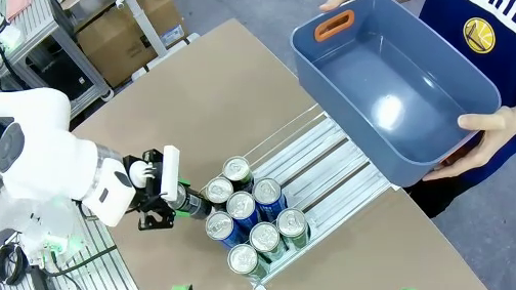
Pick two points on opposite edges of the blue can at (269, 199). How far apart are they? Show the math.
Physical span ≈ 4.9 cm
Edges: (258, 204), (283, 193)
Span in the image = √((283 - 258)² + (204 - 193)²) = 27 px
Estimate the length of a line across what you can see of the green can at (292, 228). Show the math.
Physical span ≈ 4.7 cm
Edges: (282, 234), (307, 222)
Span in the image = √((307 - 282)² + (234 - 222)²) = 28 px
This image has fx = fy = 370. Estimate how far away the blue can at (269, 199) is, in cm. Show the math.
Distance from the camera = focal length × physical span / span in the image = 370 × 4.9 / 27 = 67.1 cm
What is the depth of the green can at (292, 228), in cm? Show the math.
Distance from the camera = focal length × physical span / span in the image = 370 × 4.7 / 28 = 62.1 cm
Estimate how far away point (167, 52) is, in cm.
204.4
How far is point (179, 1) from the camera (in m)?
2.23
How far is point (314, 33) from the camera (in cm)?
55.2
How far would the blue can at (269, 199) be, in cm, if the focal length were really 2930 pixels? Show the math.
Distance from the camera = focal length × physical span / span in the image = 2930 × 4.9 / 27 = 531.7 cm
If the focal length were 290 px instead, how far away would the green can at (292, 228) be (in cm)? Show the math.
Distance from the camera = focal length × physical span / span in the image = 290 × 4.7 / 28 = 48.7 cm
